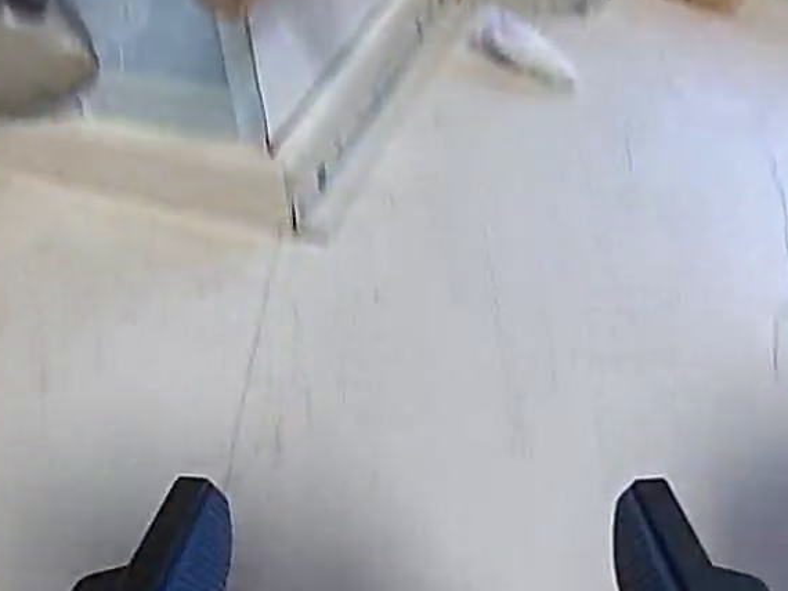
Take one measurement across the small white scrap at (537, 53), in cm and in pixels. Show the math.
True size ≈ 7.2 cm
Endpoints: (478, 24), (577, 73)
Apparent size = √((577 - 478)² + (73 - 24)²) = 110 px
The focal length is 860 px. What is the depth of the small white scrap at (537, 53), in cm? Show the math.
Distance from the camera = focal length · true size / apparent size = 860 · 7.2 / 110 = 56.3 cm
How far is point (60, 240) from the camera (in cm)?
45.2
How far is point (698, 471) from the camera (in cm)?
34.8
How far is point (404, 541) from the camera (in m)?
0.330
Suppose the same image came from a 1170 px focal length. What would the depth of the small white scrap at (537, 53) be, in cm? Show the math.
Distance from the camera = focal length · true size / apparent size = 1170 · 7.2 / 110 = 76.6 cm
